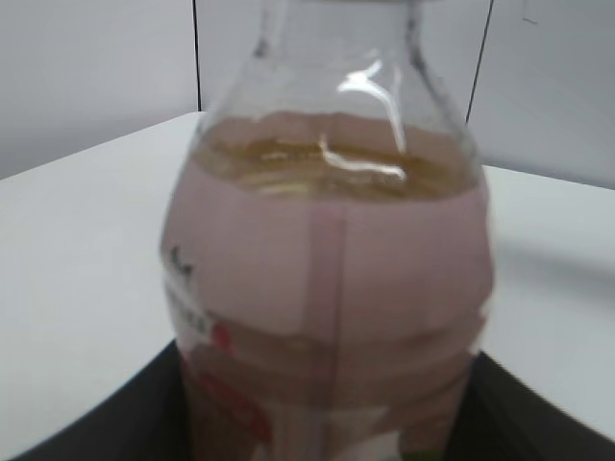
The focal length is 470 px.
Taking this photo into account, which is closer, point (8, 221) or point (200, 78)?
point (8, 221)

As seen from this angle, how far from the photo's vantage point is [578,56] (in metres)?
0.45

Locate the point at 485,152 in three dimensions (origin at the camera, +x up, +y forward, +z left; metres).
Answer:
(0.069, 0.521, -0.196)

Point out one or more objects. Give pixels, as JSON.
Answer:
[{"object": "bottle", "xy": [327, 279]}]

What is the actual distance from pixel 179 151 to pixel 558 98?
38.8 centimetres

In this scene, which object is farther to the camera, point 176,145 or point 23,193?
point 176,145

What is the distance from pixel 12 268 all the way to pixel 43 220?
64 millimetres

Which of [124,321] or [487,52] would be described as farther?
[487,52]

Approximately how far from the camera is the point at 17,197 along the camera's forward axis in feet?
1.29

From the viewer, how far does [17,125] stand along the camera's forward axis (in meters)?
0.48

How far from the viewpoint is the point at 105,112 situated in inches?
22.34

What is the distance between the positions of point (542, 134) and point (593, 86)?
0.06m

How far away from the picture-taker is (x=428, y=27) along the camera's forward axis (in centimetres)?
49.2

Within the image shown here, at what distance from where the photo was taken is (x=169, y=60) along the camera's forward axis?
62.3 centimetres

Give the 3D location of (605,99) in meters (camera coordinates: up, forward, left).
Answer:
(0.109, 0.449, -0.281)

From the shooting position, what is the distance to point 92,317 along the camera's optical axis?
0.896 feet

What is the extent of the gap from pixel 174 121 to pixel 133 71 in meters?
0.08

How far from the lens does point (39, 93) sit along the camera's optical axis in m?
0.49
